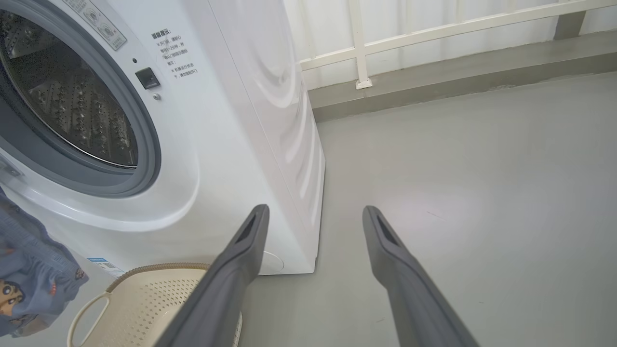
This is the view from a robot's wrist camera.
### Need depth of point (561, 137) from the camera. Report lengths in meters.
0.633 meters

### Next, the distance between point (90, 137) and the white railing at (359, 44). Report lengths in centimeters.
94.5 centimeters

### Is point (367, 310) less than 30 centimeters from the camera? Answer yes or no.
no

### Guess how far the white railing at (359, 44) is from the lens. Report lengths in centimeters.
98.4 centimeters

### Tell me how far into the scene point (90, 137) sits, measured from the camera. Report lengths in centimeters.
48.5 centimeters

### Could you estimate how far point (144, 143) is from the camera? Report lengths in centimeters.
34.5 centimeters

